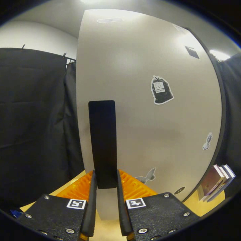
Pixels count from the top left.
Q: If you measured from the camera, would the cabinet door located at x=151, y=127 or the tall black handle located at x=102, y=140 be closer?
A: The tall black handle.
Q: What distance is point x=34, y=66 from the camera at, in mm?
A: About 661 mm.
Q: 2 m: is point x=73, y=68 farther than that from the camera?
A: No.
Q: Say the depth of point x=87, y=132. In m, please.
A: About 0.149 m.
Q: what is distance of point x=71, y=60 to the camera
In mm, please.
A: About 1123 mm.
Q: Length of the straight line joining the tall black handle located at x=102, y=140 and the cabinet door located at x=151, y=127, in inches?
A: About 3.2 in.
